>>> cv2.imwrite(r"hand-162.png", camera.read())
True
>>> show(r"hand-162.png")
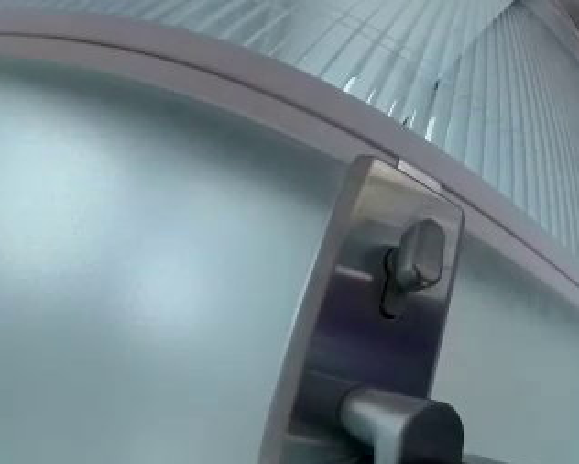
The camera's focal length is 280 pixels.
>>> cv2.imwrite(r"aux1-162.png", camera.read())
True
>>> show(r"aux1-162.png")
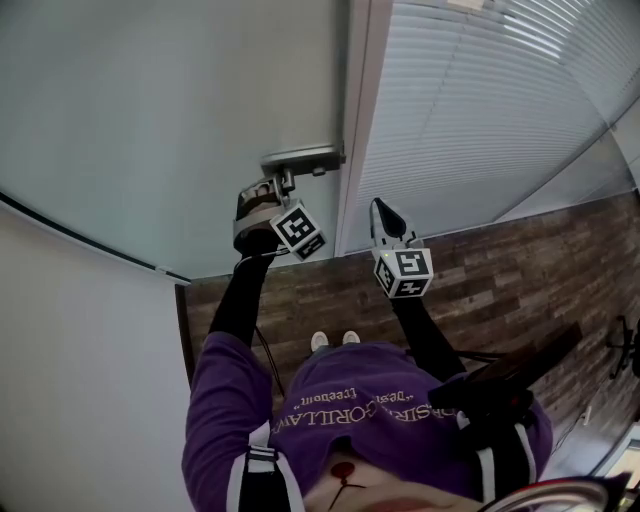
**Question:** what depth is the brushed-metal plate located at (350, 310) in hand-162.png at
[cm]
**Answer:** about 10.7 cm

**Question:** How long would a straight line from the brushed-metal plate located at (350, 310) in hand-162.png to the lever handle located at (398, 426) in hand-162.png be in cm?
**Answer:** about 5.1 cm

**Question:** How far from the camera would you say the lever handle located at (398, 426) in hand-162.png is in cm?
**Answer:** about 6.3 cm

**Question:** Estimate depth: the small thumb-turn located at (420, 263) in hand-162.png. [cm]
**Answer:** about 9.9 cm

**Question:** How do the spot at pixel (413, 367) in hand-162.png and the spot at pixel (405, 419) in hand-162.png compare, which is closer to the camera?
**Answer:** the spot at pixel (405, 419) in hand-162.png

